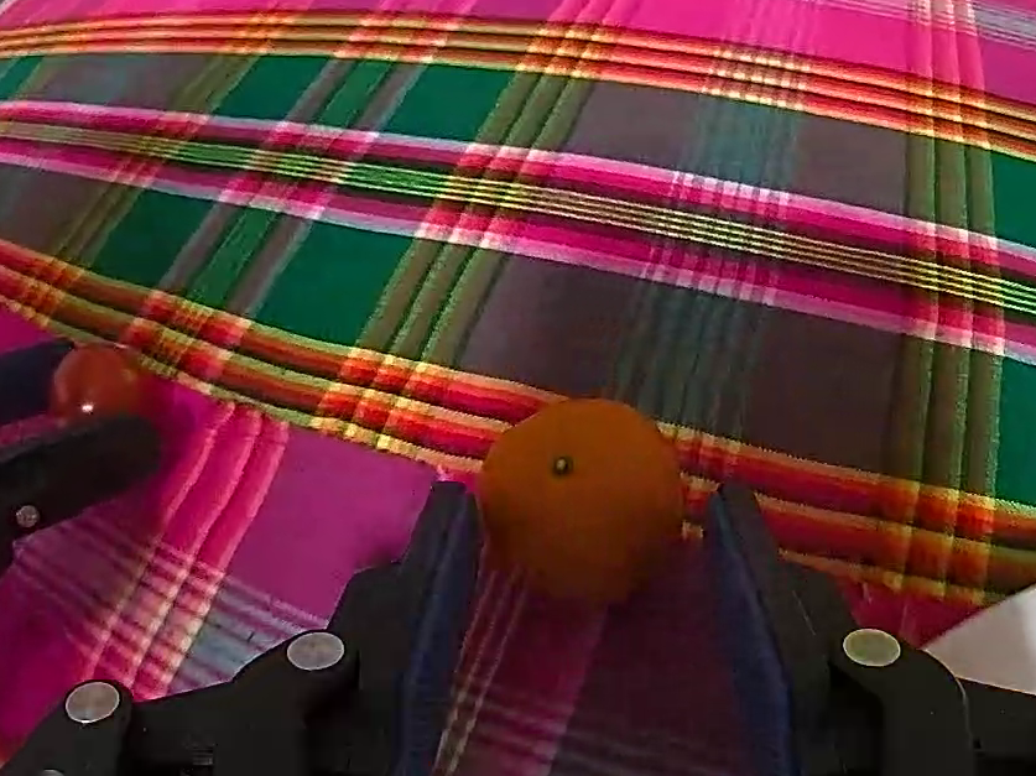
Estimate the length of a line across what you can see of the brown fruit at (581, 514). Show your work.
Real size ≈ 3.4 cm
Opposite edges: (581, 400), (581, 600)
Size in pixels = 600 - 400 = 200 px
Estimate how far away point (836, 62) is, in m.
0.230
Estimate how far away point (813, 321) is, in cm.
17.0
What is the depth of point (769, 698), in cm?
7.5
